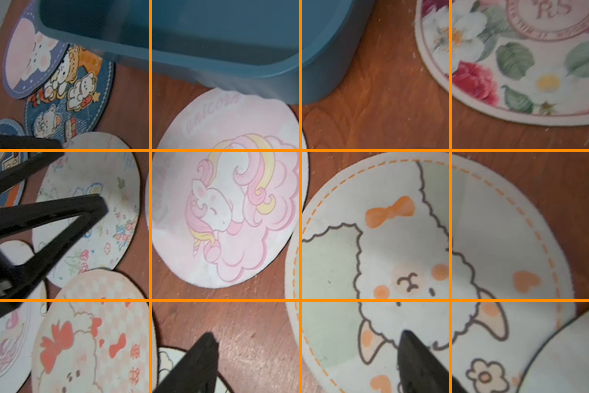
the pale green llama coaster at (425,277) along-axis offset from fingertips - 7 centimeters
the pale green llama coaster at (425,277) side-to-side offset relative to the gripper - Right: 8 centimeters
